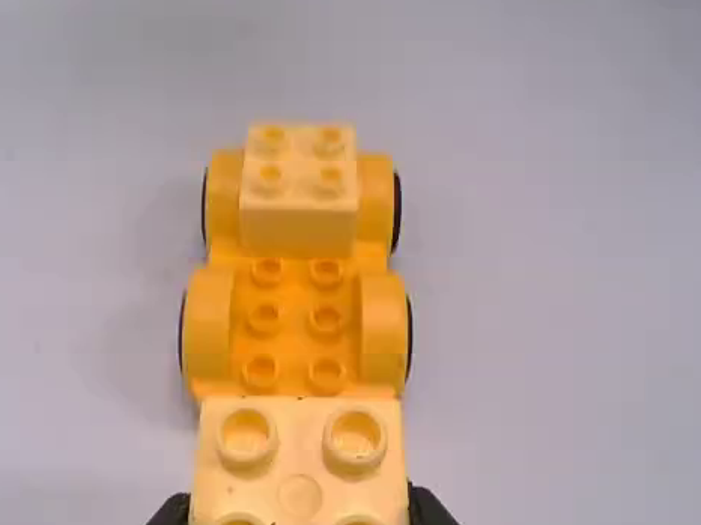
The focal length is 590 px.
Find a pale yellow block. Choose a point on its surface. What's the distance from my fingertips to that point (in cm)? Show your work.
Where the fingertips would meet: pixel (300, 524), depth ≈ 9.5 cm
Pale yellow block: pixel (300, 173), depth ≈ 16.2 cm
Ahead = object depth − fingertip depth = 16.2 − 9.5 = 6.7 cm
Right of the fingertips ≈ 0.0 cm
Down from the fingertips ≈ -7.2 cm
Total distance = √(ahead² + right² + down²) = √(6.7² + 0.0² + (-7.2)²) = 9.8 cm
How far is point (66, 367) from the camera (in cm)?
17.1
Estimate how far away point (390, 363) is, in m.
0.143
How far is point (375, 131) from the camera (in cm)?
23.5
